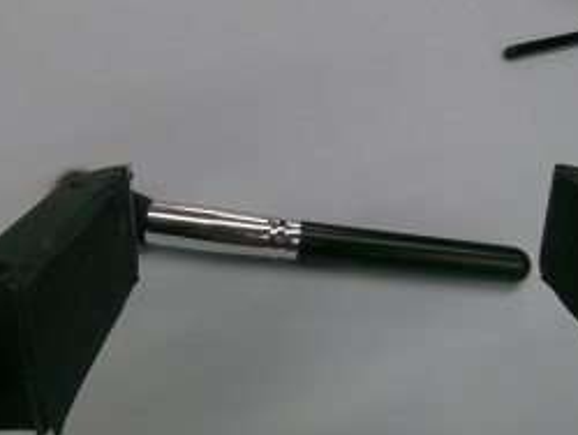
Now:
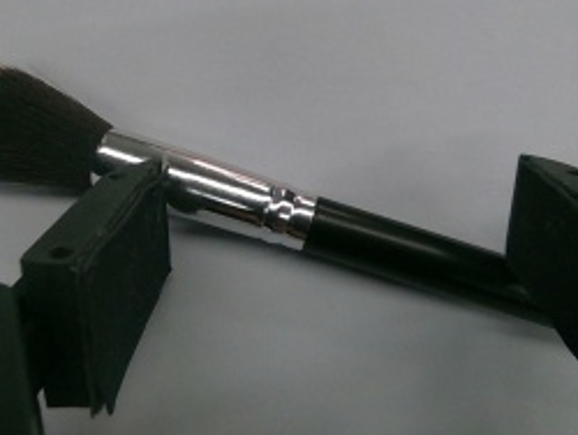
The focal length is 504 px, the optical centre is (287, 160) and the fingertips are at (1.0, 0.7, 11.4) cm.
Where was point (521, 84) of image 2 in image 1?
[435, 122]
